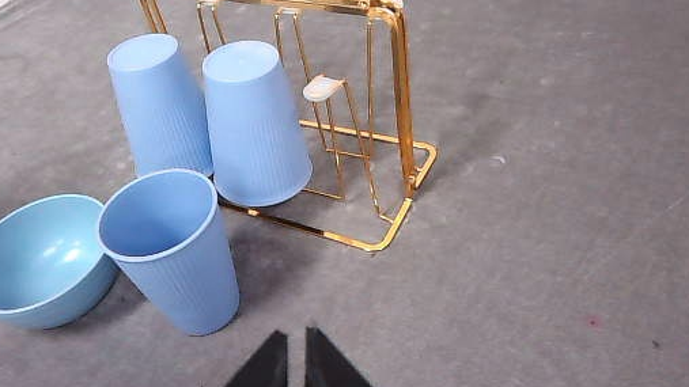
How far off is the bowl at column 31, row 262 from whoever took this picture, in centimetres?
About 52.0 cm.

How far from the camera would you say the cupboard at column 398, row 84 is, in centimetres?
About 42.8 cm.

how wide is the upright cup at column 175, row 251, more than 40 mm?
Yep.

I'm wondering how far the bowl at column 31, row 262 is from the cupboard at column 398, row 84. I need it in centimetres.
About 33.6 cm.

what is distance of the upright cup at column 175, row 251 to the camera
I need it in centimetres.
About 37.2 cm.

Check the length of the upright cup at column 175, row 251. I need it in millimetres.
About 121 mm.

